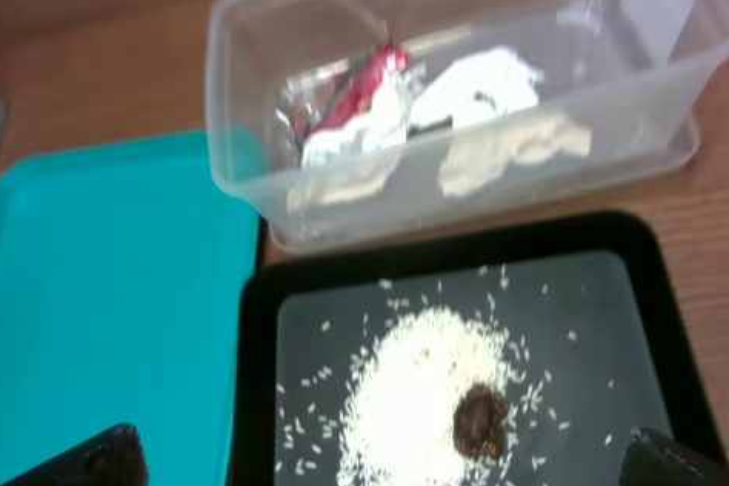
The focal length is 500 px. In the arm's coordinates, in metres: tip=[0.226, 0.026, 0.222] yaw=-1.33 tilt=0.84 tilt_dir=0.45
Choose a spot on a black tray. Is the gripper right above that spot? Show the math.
Black tray: pixel (594, 240)
Going straight down, the gripper lands at: (464, 466)
Error right in the picture ≈ 0.094 m
Error up in the picture ≈ 0.142 m
Picture right, in the arm's axes = (cos(yaw), sin(yaw)) = (cos(-1.33), sin(-1.33)) = (0.238, -0.971)
Picture up, in the arm's axes = (-sin(yaw), cos(yaw)) = (0.971, 0.238)
Move = error right × picture right + error up × picture up = 0.094 × (0.238, -0.971) + 0.142 × (0.971, 0.238) = (0.160, -0.057) m
Target = tip + move = (0.226, 0.026) + (0.160, -0.057) = (0.386, -0.031) m
Length of the move = √(0.160² + (-0.057)²) = 0.170 m
Lined up (within 0.02 m)? 0.170 ≥ 0.02, so no
